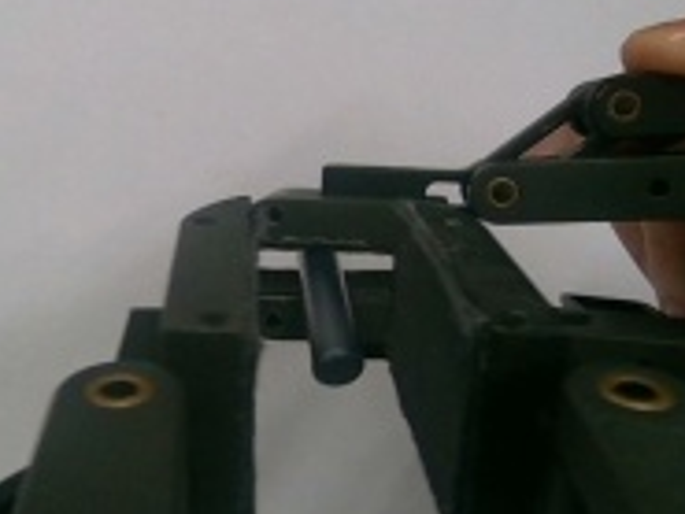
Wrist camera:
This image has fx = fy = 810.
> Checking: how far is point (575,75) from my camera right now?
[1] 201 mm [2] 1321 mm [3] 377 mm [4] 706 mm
3
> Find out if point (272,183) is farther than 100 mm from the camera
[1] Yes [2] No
1
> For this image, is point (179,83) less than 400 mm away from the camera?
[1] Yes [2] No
1
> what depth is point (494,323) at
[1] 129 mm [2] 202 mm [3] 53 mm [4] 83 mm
4
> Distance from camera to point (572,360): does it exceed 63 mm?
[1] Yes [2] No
1
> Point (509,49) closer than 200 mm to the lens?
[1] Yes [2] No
2
